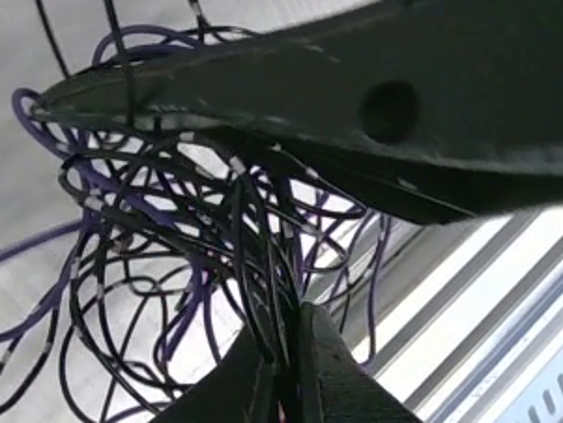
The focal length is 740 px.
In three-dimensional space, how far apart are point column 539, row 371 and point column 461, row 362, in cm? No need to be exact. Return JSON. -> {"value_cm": 6}
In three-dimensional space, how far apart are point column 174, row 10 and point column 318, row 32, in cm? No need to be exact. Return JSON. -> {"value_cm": 11}
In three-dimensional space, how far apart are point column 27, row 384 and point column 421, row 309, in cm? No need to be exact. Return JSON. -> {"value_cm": 15}
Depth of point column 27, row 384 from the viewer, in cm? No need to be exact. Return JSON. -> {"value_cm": 20}
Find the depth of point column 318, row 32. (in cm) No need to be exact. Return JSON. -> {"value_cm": 10}
